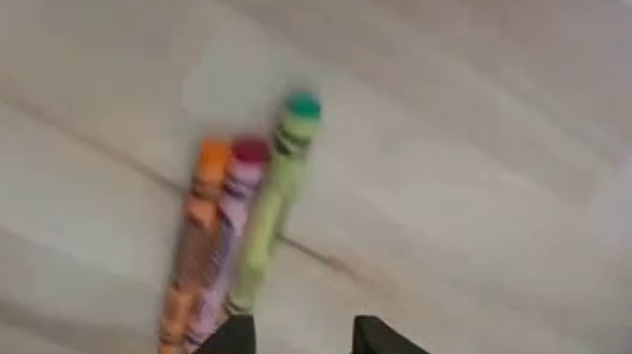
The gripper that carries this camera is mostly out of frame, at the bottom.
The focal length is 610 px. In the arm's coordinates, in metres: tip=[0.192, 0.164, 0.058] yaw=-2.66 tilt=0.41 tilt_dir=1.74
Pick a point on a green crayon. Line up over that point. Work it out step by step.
Green crayon: pixel (295, 131)
Where the gripper would land: (332, 155)
Error right in the picture ≈ -0.009 m
Error up in the picture ≈ 0.009 m
Picture right, in the arm's axes = (cos(yaw), sin(yaw)) = (cos(-2.66), sin(-2.66)) = (-0.886, -0.463)
Picture up, in the arm's axes = (-sin(yaw), cos(yaw)) = (0.463, -0.886)
Move = error right × picture right + error up × picture up = -0.009 × (-0.886, -0.463) + 0.009 × (0.463, -0.886) = (0.012, -0.004) m
Target = tip + move = (0.192, 0.164) + (0.012, -0.004) = (0.204, 0.160) m
Length of the move = √(0.012² + (-0.004)²) = 0.013 m
Lined up before moving (within 0.02 m)? 0.013 < 0.02, so yes
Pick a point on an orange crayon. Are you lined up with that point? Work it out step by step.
Orange crayon: pixel (200, 220)
Where the gripper would land: (332, 155)
Error right in the picture ≈ -0.033 m
Error up in the picture ≈ -0.018 m
Picture right, in the arm's axes = (cos(yaw), sin(yaw)) = (cos(-2.66), sin(-2.66)) = (-0.886, -0.463)
Picture up, in the arm's axes = (-sin(yaw), cos(yaw)) = (0.463, -0.886)
Move = error right × picture right + error up × picture up = -0.033 × (-0.886, -0.463) + (-0.018) × (0.463, -0.886) = (0.021, 0.031) m
Target = tip + move = (0.192, 0.164) + (0.021, 0.031) = (0.213, 0.195) m
Length of the move = √(0.021² + 0.031²) = 0.037 m
Lined up (within 0.02 m)? 0.037 ≥ 0.02, so no
